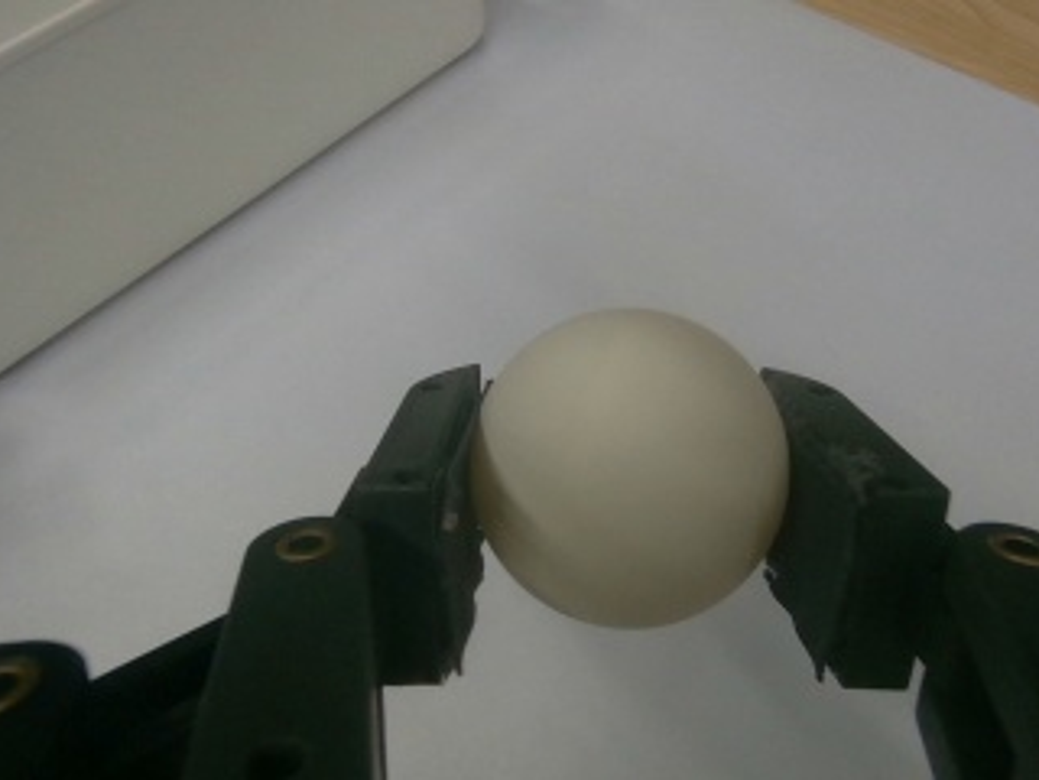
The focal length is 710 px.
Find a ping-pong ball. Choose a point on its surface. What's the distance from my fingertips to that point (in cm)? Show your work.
Where the fingertips would meet: pixel (603, 430), depth ≈ 11.2 cm
Ping-pong ball: pixel (628, 443), depth ≈ 8.2 cm
Ahead = object depth - fingertip depth = 8.2 - 11.2 = -3.0 cm
Right of the fingertips ≈ 0.1 cm
Down from the fingertips ≈ 0.0 cm
Total distance = sqrt(ahead^2 + right^2 + down^2) = sqrt((-3.0)^2 + 0.1^2 + 0.0^2) = 3.0 cm
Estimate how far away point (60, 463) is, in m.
0.239
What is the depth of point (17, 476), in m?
0.238
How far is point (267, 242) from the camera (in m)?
0.279
